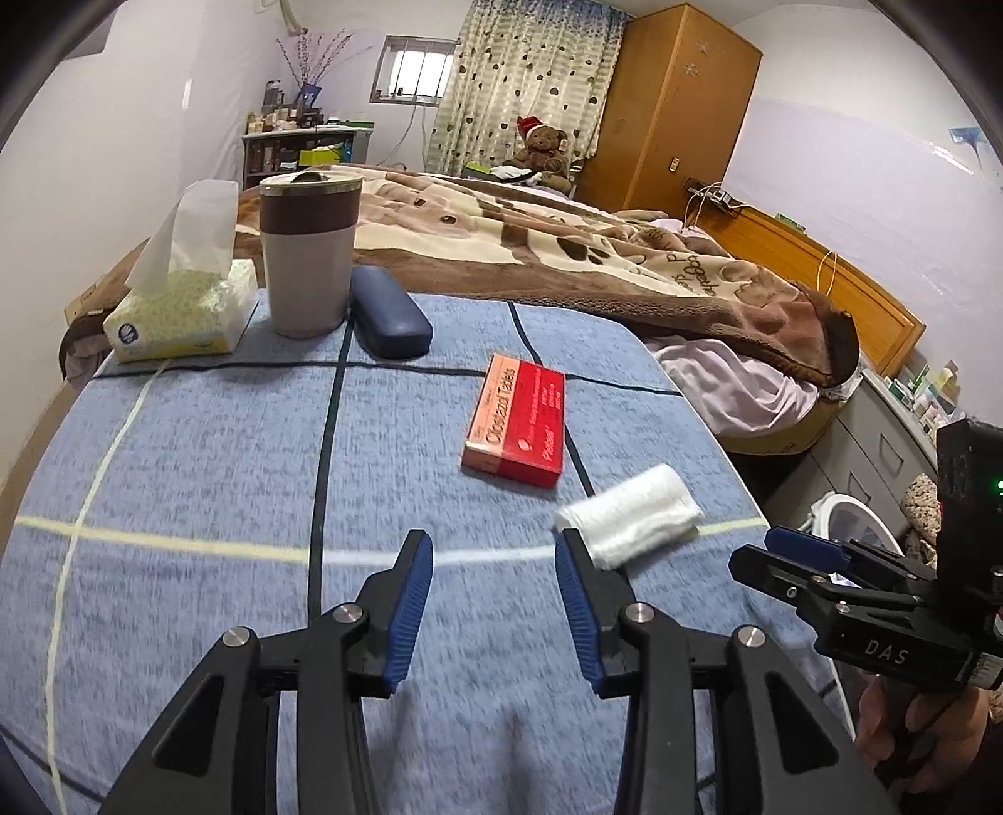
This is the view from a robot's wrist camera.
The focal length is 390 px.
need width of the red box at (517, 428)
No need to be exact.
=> The width of the red box at (517, 428) is 6 cm.
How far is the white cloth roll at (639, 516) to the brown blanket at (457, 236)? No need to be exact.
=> The estimated distance from the brown blanket at (457, 236) to the white cloth roll at (639, 516) is 74 cm.
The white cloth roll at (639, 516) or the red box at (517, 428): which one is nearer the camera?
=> Looking at the white cloth roll at (639, 516) and the red box at (517, 428), the camera sits closer to the white cloth roll.
